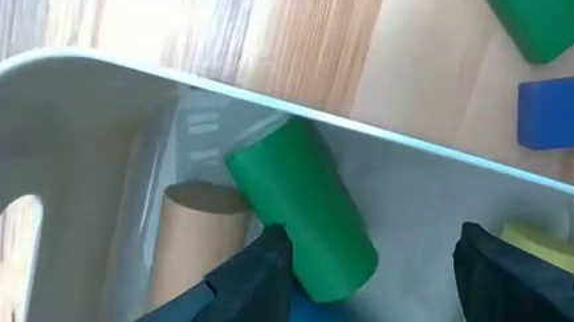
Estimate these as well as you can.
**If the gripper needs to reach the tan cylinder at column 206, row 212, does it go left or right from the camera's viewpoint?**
left

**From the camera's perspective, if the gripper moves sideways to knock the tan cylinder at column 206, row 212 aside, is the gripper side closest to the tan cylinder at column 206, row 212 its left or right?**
left

